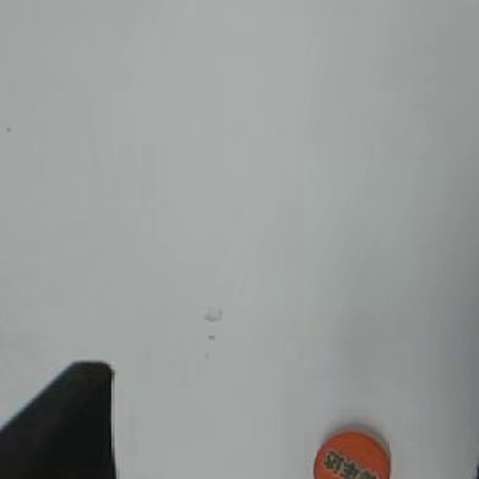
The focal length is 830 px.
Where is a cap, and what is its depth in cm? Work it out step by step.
Pixel: (353, 469)
Opposite edges: (312, 470), (390, 470)
Apparent span = 390 − 312 = 78 px
Actual span ≈ 2.9 cm
Depth = focal length × actual span / apparent span = 830 × 2.9 / 78 = 30.9 cm
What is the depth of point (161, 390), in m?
0.336
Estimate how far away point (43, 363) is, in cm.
34.7
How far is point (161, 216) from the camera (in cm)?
35.7
